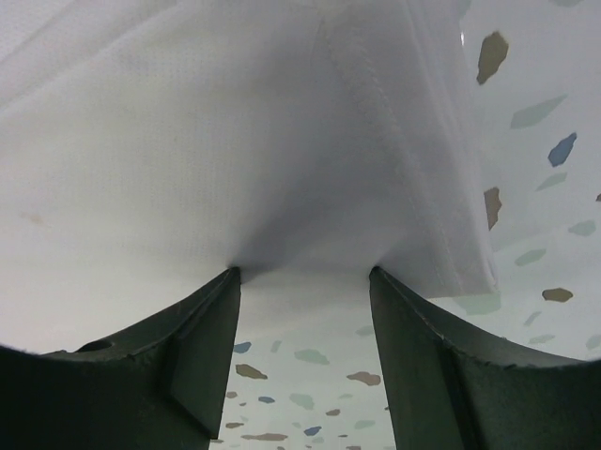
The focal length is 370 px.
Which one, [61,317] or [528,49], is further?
[61,317]

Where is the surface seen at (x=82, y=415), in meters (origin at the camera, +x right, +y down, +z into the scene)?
(-0.031, 0.026, 0.051)

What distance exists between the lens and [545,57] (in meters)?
0.10

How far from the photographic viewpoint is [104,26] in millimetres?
92

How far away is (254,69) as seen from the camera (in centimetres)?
9.8

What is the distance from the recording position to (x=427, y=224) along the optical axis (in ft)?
0.43

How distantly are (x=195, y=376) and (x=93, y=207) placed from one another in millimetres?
75

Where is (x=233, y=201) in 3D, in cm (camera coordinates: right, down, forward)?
(-2.5, -1.0, 12.6)

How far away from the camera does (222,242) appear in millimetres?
138

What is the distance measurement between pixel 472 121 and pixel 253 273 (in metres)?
0.10

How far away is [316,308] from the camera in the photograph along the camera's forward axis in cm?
16.4

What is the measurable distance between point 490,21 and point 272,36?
0.182ft

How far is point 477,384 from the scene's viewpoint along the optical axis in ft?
0.18

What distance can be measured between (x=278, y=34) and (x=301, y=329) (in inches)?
4.94

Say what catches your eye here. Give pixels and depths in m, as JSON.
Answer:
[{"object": "white t-shirt", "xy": [235, 141], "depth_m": 0.112}]

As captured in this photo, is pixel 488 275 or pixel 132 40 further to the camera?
pixel 488 275

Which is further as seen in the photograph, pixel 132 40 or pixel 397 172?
pixel 397 172

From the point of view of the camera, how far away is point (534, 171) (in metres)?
0.12
